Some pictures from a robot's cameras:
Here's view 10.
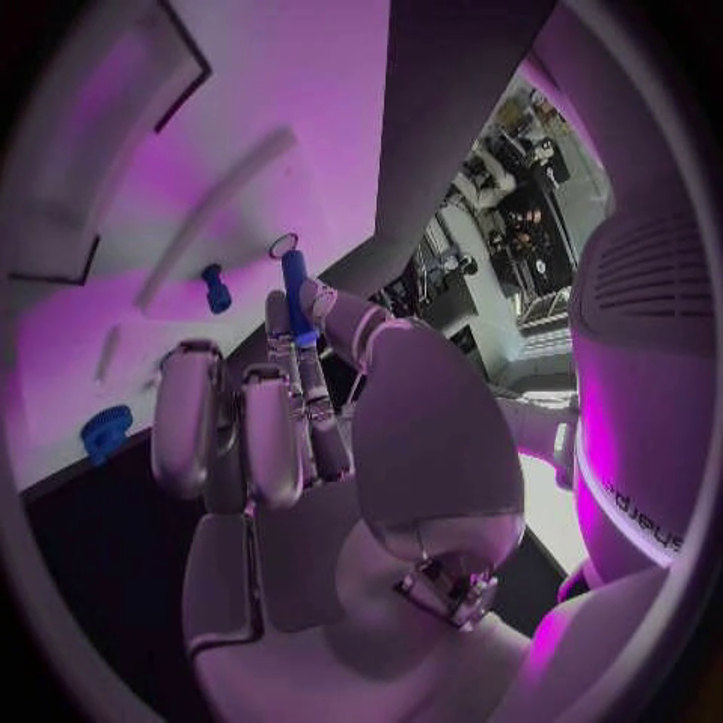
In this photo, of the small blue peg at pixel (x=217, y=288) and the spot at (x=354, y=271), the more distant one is the spot at (x=354, y=271).
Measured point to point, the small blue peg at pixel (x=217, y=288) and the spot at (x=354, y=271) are 9.4 inches apart.
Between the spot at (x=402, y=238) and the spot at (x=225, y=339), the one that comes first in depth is the spot at (x=225, y=339).
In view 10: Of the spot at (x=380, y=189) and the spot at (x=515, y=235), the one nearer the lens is the spot at (x=380, y=189).
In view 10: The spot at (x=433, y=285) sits 58.2 inches from the camera.
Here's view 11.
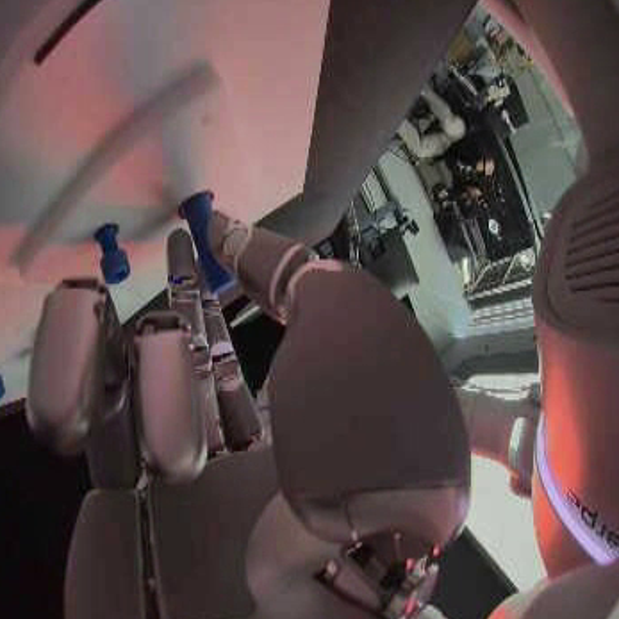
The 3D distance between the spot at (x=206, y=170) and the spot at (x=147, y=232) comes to 1.7 inches.
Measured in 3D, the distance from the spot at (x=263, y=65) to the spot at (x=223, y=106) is 0.8 inches.
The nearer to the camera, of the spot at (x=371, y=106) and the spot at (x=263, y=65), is the spot at (x=263, y=65).
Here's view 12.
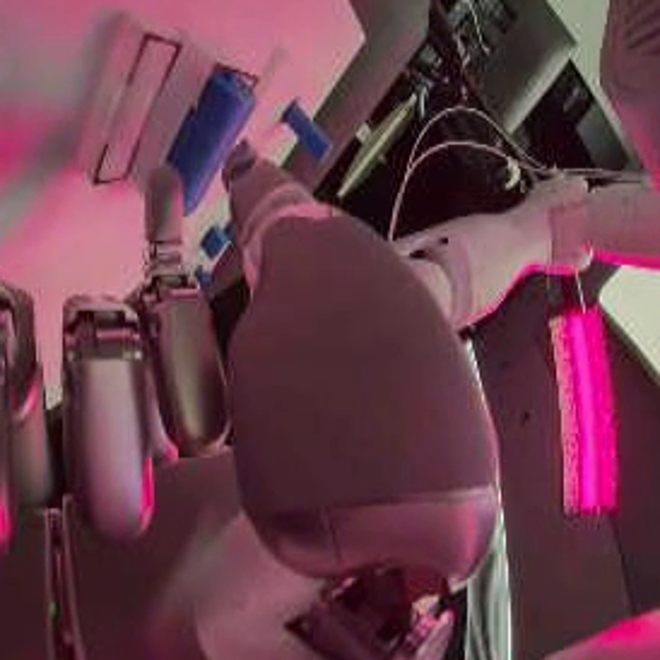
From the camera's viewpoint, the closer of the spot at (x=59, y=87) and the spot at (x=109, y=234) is the spot at (x=59, y=87).
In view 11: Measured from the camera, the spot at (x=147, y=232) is 4.2 inches away.
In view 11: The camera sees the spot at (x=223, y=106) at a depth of 3.1 inches.
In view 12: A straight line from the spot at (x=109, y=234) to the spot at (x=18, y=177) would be 3.1 inches long.
